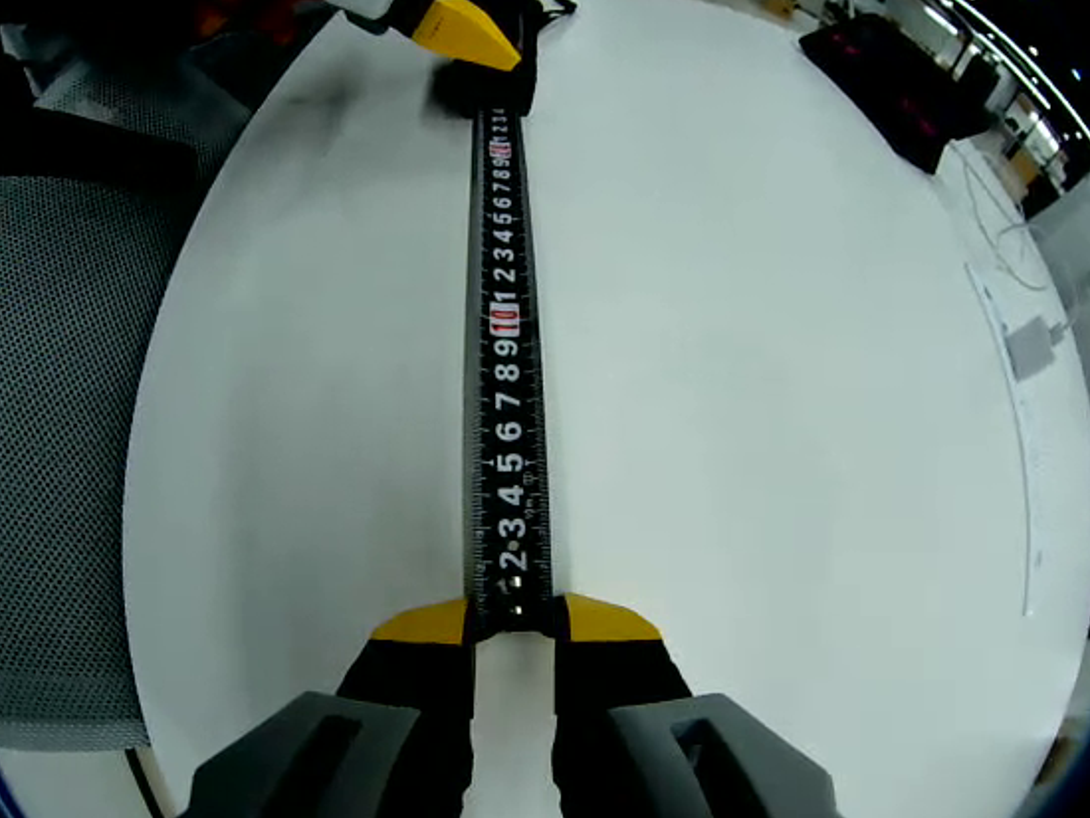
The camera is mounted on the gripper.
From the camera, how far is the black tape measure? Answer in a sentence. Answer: The black tape measure is at a depth of 11.6 cm.
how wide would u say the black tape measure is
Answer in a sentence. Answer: To grasp the black tape measure, the gripper must open about 2.4 cm.
